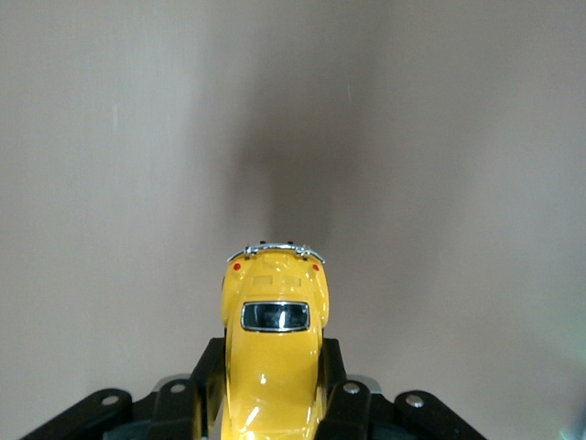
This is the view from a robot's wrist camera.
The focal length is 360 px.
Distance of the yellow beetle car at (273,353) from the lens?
5.1 inches
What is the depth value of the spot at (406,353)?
14.8 inches
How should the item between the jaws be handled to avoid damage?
Grip it gently by its sides so its glossy paint and bumper aren't scratched or bent.
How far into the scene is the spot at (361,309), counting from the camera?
13.6 inches
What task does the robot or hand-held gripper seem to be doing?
It seems to be holding a yellow toy car between its jaws over a plain surface, perhaps to move it.
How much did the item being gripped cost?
The photo can't tell.
